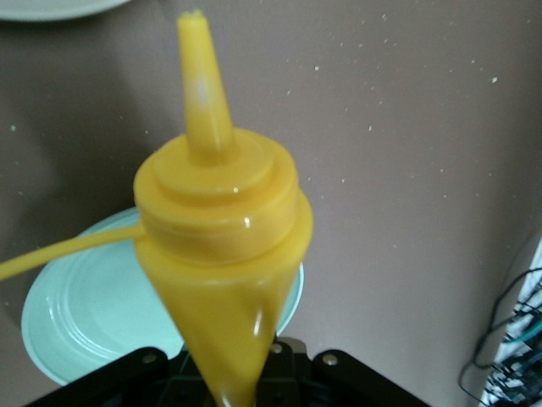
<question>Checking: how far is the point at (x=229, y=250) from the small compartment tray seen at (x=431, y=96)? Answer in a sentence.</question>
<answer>I can't tell, because I don't see any small compartment tray.</answer>
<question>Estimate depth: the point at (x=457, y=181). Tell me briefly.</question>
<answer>The point at (x=457, y=181) sits about 33.7 centimeters away.</answer>
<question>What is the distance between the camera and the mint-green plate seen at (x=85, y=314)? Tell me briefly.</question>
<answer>About 24.0 centimeters from the camera.</answer>
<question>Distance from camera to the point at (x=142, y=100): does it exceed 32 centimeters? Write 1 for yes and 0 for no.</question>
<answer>0</answer>
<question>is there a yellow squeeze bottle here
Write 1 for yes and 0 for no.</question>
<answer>1</answer>
